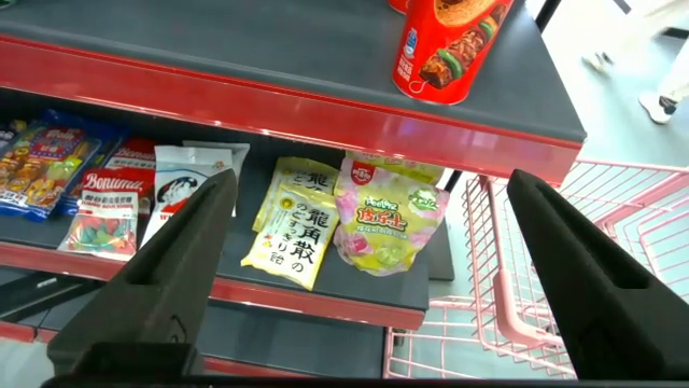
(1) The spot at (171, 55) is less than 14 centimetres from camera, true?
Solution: No
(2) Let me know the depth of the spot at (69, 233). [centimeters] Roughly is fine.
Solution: 61 centimetres
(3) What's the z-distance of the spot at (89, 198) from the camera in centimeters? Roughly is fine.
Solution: 62 centimetres
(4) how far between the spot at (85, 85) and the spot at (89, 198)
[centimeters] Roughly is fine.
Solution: 43 centimetres
